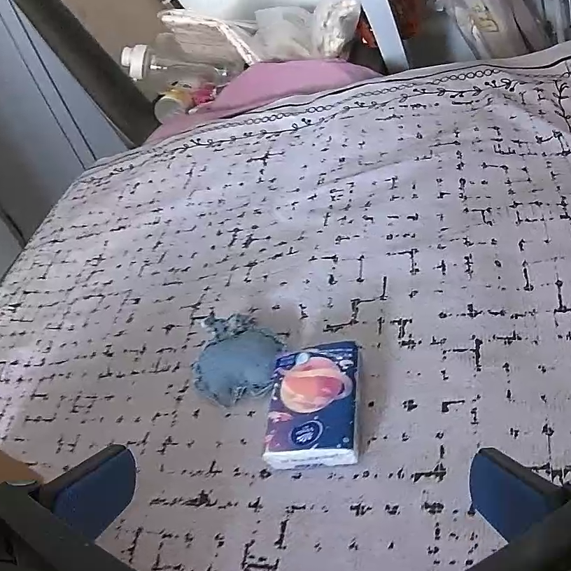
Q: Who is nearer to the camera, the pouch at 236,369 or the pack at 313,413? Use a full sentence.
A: Weighing the pouch at 236,369 against the pack at 313,413 for camera distance, the nearer is the pack.
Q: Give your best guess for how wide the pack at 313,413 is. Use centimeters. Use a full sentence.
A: The width of the pack at 313,413 is 5.1 cm.
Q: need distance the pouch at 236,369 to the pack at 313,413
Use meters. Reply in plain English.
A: Straight-line distance, the pouch at 236,369 to the pack at 313,413: 0.076 m.
